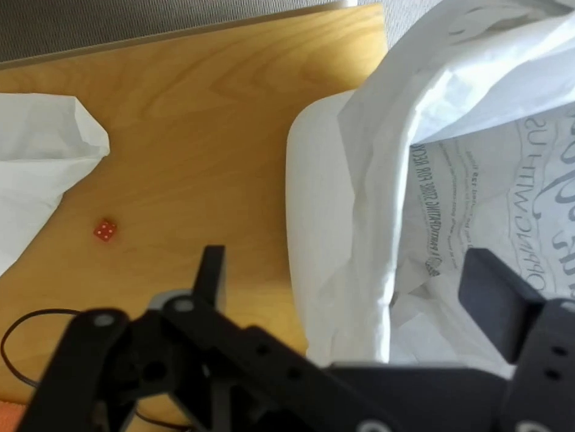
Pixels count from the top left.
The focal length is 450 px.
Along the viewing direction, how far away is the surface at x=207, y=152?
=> ~0.429 m
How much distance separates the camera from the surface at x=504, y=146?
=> ~0.364 m
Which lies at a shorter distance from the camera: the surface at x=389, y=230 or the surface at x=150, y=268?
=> the surface at x=389, y=230
